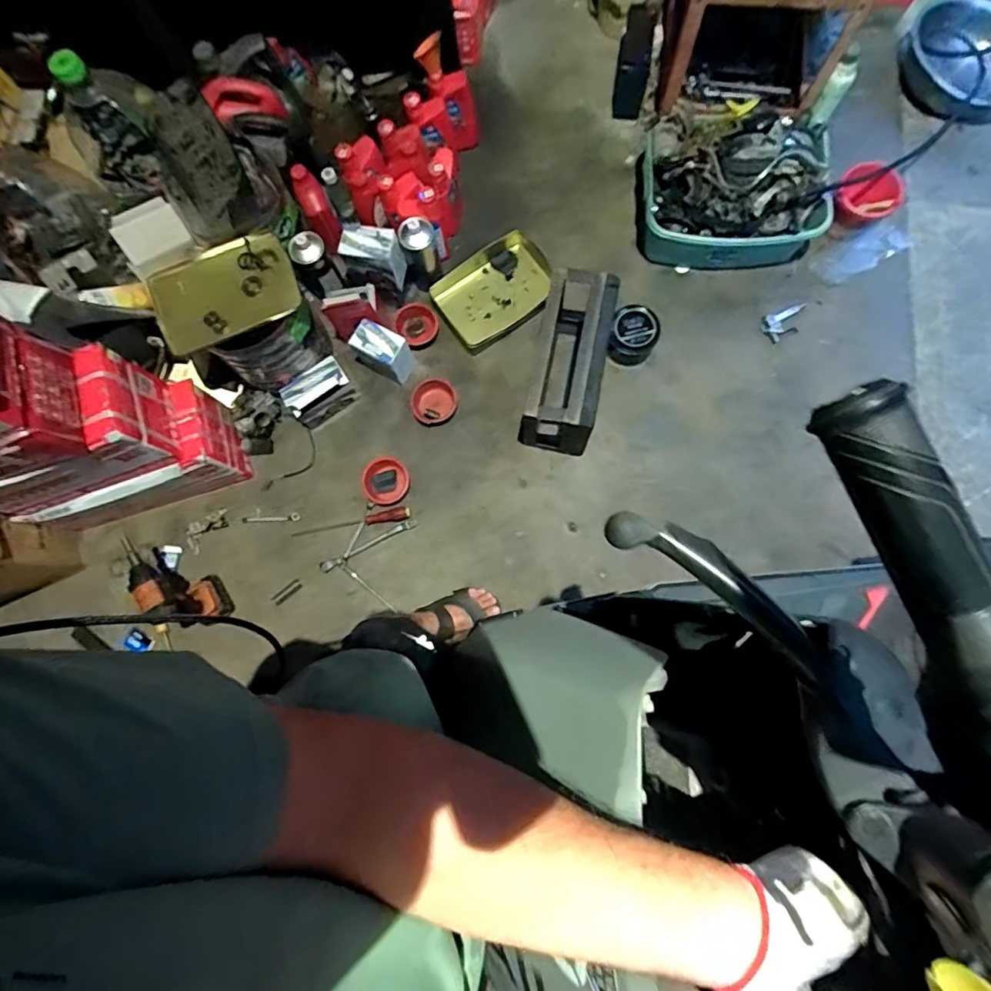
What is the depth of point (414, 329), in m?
1.421
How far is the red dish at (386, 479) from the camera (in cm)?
132.8
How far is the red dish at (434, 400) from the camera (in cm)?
135.8
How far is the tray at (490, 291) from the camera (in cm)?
139.3
